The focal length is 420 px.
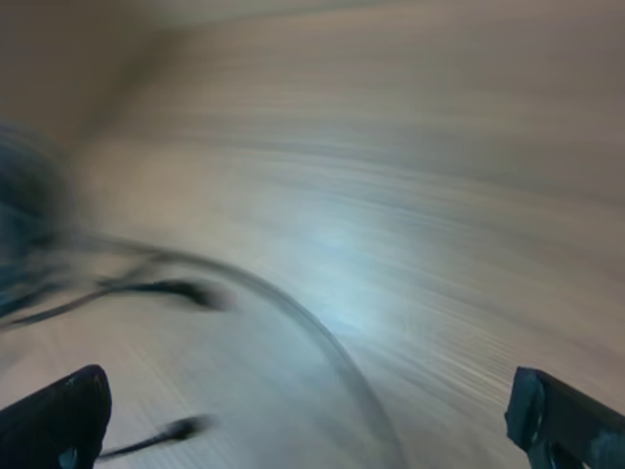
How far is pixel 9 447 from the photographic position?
0.065 meters

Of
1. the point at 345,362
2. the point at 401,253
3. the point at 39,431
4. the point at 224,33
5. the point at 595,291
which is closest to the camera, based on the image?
the point at 39,431

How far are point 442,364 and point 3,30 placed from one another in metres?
0.858

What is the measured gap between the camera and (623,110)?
0.316 m

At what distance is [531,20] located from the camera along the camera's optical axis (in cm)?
40.7

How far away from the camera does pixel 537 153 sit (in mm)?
334

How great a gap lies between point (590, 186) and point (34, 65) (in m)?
0.870

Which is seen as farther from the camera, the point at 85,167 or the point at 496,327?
the point at 85,167

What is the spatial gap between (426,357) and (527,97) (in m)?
0.243

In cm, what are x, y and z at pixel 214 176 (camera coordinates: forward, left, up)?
(55.3, 12.8, 7.6)

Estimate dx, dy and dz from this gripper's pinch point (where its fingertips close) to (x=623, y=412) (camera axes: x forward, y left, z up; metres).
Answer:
(0.136, -0.172, -0.064)

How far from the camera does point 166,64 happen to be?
841 mm

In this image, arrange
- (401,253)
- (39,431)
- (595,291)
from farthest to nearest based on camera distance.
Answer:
1. (401,253)
2. (595,291)
3. (39,431)

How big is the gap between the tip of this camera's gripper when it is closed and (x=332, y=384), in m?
0.245

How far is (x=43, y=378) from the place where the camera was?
52.4 centimetres

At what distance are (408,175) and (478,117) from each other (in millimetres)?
81

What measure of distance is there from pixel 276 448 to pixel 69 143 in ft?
2.460

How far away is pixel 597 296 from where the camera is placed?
26.5cm

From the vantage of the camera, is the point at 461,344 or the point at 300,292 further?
the point at 300,292

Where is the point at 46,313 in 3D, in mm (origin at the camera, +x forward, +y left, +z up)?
(598, 378, -112)

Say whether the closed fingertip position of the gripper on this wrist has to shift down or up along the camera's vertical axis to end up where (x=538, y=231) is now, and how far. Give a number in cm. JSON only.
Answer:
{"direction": "up", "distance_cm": 3.7}

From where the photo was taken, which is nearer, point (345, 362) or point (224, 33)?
point (345, 362)

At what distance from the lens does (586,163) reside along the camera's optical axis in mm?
310

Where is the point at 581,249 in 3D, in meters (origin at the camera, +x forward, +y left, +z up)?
(0.283, -0.183, -0.010)

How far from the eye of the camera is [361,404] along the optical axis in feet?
1.007

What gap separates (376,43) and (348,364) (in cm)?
38.8

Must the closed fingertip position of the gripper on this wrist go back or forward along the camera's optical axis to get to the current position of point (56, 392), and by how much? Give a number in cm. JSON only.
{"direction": "back", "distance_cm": 1.8}
